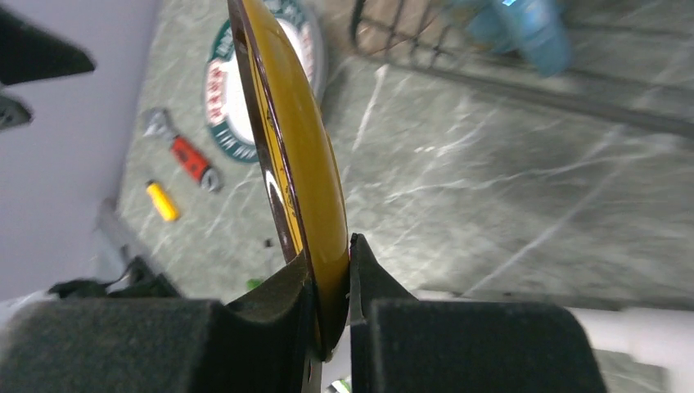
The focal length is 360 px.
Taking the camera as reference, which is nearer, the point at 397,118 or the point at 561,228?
the point at 561,228

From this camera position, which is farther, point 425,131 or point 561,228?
point 425,131

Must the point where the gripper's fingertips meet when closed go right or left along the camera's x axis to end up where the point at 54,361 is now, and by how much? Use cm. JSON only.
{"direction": "left", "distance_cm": 2.0}

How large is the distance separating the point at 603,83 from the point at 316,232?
25.7cm

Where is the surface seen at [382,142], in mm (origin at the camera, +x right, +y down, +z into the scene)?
(29, -53, 354)

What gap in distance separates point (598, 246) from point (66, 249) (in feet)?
3.04

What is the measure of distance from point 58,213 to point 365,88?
2.314 feet

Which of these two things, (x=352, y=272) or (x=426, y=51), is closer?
(x=352, y=272)

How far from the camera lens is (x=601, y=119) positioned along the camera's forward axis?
250 millimetres

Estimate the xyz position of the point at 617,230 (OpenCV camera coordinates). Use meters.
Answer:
(0.183, 0.025, 0.244)

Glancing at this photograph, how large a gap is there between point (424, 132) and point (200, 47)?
40.8 centimetres

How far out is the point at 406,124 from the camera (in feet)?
1.11

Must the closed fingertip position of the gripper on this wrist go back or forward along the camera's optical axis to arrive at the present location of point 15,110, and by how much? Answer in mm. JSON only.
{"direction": "forward", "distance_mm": 41}

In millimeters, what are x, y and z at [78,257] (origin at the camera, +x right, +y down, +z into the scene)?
(-602, 137, 768)

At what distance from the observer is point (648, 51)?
235 mm

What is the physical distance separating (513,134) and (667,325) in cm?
15.7

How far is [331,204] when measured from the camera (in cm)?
10.1

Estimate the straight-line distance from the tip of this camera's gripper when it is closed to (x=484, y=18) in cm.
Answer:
16.4

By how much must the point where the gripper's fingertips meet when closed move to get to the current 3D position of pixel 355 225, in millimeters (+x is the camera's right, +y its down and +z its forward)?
(8, 13, 223)

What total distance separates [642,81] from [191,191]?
1.819 ft

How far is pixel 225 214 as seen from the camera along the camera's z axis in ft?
1.65

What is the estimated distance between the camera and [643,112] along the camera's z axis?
0.24 metres

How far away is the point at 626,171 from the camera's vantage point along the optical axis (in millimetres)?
241

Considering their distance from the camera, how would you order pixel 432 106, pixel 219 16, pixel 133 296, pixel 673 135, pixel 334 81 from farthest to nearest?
pixel 133 296 > pixel 219 16 > pixel 334 81 > pixel 432 106 > pixel 673 135

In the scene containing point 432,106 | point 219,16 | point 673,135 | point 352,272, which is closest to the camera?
point 352,272

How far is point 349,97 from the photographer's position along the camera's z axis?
37.8cm

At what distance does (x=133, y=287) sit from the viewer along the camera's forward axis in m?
0.60
